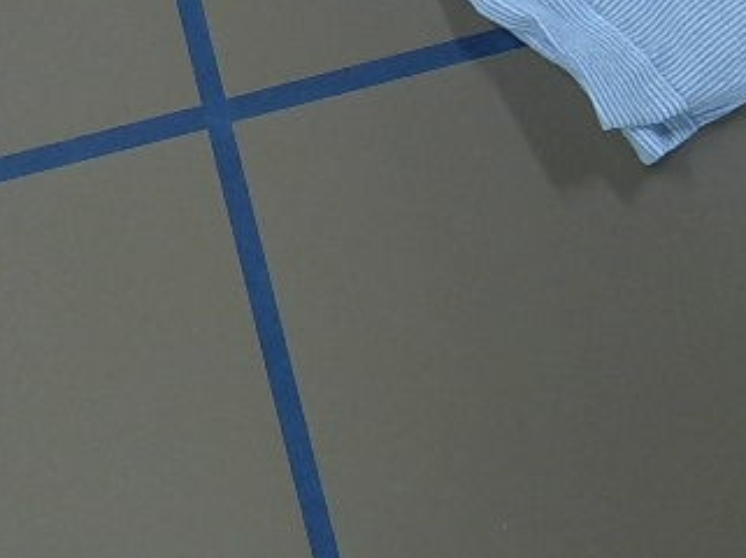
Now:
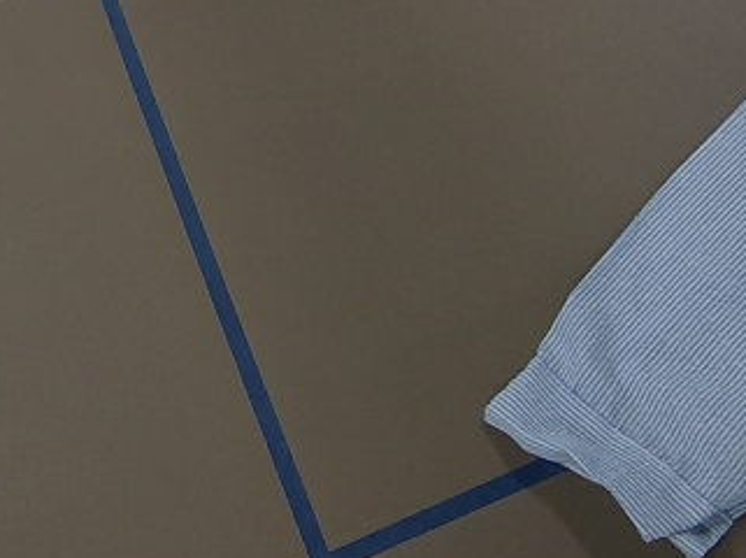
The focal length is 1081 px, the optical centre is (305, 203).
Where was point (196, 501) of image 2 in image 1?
[71, 18]
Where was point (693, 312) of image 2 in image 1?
out of view
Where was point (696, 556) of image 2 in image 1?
[649, 158]
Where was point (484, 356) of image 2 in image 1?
out of view
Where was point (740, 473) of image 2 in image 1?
[723, 73]
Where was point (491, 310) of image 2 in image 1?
out of view
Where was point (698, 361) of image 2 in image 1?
out of view
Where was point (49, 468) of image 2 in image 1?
out of view
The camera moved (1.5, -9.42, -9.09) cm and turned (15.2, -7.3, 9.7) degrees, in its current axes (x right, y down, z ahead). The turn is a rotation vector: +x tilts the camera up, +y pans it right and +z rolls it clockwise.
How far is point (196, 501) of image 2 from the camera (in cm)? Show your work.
Same point in image 1: (71, 18)
Lens distortion: small
Without the rotation = (71, 18) rotated by (-15.2, 7.3, -9.7) degrees = (210, 336)
Disparity in y = 336 - 501 = -165 px
Pixels from centre = 336 - 203 = 133 px
Depth = (focal length · move down - pixels from centre · move ahead) / disparity = (1081 · (-9.42) - 133 · (-9.09)) / (-165) = (-10183.02 - (-1208.97)) / (-165) = -8974.05 / (-165) = 54.4 cm
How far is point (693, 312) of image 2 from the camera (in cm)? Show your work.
Same point in image 1: out of view, so can't triangulate
Estimated depth ≈ 52.5 cm
